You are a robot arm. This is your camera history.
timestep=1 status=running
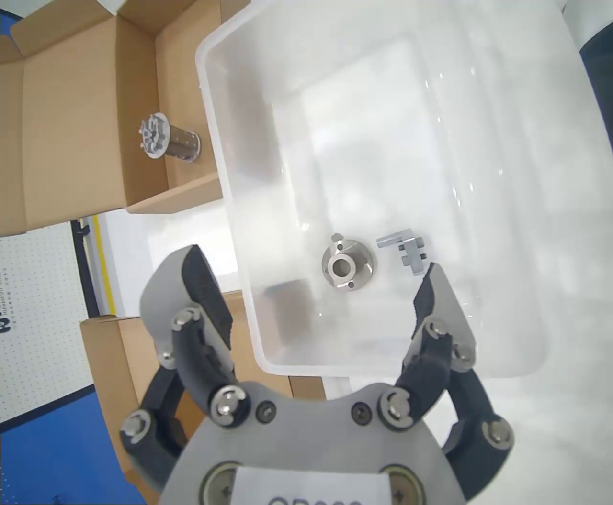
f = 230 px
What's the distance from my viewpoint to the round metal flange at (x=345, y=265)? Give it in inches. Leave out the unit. 9.2
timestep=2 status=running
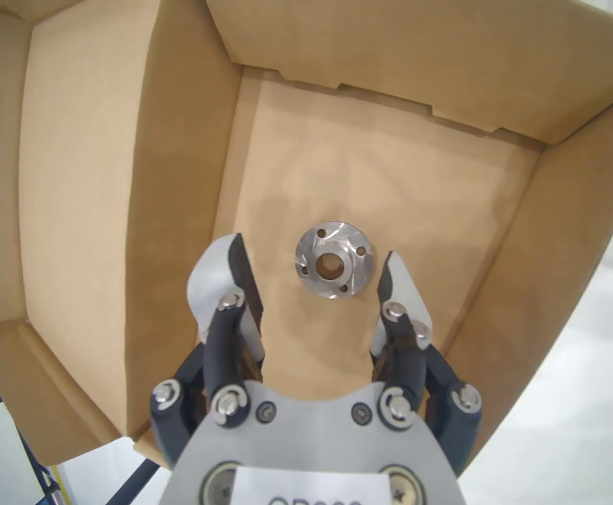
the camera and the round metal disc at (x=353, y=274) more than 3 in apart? Yep.
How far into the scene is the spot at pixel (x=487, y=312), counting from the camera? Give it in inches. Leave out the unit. 5.4
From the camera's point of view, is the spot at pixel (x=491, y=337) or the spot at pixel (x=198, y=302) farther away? spot at pixel (x=491, y=337)
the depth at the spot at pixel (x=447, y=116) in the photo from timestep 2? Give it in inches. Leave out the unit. 5.3
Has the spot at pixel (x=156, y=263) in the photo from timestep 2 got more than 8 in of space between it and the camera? Nope.
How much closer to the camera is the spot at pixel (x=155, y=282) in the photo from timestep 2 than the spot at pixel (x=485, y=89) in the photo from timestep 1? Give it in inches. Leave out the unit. 1.2
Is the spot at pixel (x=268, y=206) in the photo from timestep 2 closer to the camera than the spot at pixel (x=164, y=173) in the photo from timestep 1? Yep.
